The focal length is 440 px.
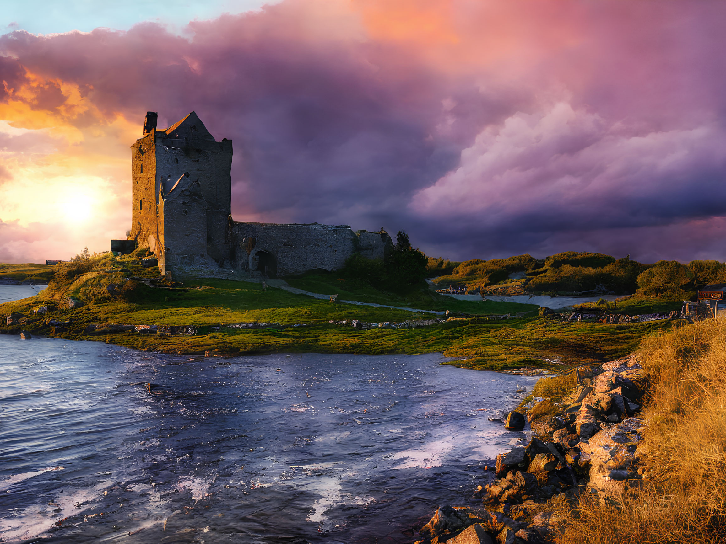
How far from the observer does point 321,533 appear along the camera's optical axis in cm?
581

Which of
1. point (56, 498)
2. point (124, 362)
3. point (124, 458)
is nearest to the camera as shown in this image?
point (56, 498)

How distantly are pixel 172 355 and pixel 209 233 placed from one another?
27.6 metres

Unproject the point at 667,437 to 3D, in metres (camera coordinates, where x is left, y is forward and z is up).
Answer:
(-4.04, 5.63, -2.20)

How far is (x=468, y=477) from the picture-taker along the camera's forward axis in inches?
280

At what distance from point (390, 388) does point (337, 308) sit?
1656 centimetres

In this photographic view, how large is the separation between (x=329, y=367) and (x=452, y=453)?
9987mm

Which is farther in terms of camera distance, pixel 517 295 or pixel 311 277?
pixel 517 295

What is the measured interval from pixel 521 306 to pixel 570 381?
39070mm

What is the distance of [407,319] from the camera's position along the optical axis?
2769cm

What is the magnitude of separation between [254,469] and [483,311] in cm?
3637

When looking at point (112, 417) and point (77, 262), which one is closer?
point (112, 417)

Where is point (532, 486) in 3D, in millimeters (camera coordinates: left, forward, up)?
(-2386, 6037, -3017)

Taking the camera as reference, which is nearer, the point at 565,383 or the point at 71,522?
the point at 71,522

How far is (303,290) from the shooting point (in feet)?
139

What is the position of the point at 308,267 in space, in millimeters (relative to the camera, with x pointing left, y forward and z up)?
(6221, 50039, 457)

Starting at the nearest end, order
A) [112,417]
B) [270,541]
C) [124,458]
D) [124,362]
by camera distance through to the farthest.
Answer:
[270,541]
[124,458]
[112,417]
[124,362]

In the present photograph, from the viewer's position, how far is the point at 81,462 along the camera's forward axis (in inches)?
333

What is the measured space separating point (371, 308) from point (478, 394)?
62.3 feet

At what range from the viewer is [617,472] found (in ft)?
18.6

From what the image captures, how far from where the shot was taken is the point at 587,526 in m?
4.16

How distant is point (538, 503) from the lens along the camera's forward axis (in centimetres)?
560

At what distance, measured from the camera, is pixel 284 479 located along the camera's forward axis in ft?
24.5
